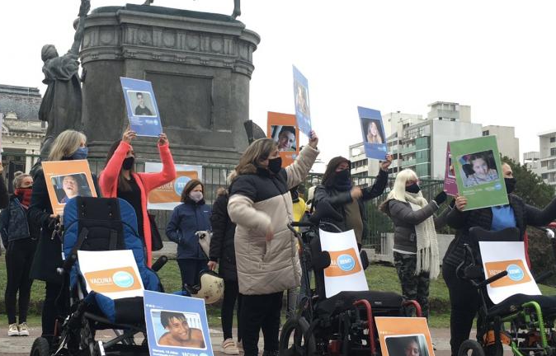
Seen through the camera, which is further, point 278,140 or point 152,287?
point 278,140

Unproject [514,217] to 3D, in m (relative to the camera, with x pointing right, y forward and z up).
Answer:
(2.15, 8.79, -0.36)

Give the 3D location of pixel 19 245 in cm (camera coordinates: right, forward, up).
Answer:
(-275, 986, -72)

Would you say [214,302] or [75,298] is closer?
[75,298]

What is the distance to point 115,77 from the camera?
18951 millimetres

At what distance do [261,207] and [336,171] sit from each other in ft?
4.63

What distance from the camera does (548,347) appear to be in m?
7.49

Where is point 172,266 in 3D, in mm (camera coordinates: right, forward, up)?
(-1903, 16973, -1602)

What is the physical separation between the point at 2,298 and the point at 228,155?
7419mm

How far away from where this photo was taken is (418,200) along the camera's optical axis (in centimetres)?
1057

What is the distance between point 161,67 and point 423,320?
12.8 meters

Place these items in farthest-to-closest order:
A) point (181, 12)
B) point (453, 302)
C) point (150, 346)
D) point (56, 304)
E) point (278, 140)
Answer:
point (181, 12)
point (278, 140)
point (453, 302)
point (56, 304)
point (150, 346)

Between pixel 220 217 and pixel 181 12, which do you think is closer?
pixel 220 217

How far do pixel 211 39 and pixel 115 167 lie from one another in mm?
12343

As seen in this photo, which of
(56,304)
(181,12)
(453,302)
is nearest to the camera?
(56,304)

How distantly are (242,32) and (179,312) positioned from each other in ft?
47.3

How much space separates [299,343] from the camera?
768 centimetres

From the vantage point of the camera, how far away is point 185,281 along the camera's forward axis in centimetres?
1148

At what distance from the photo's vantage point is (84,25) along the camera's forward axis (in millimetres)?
19057

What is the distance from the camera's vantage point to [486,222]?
8673mm

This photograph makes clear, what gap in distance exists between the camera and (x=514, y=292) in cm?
813

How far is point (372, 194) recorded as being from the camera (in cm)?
991

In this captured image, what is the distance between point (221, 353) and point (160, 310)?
3.51 meters
